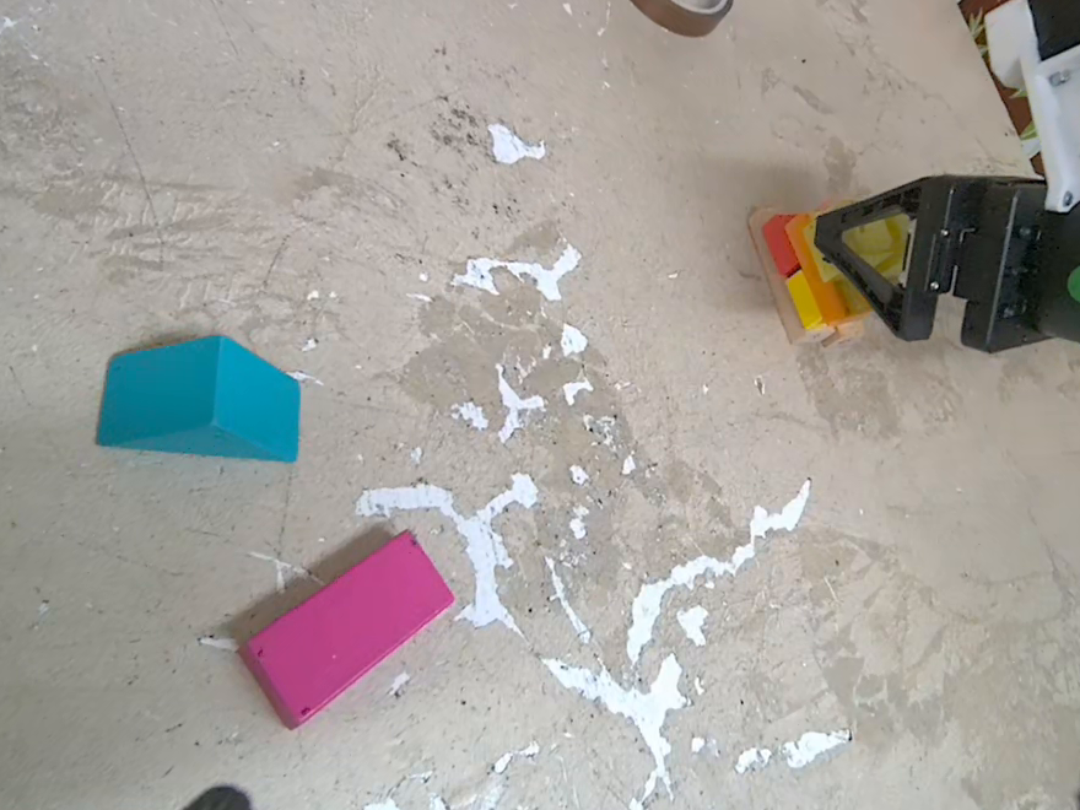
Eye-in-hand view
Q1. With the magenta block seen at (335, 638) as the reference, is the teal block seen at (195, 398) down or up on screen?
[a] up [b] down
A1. a

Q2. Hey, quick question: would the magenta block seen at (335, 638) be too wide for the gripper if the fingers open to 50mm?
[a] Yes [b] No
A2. b

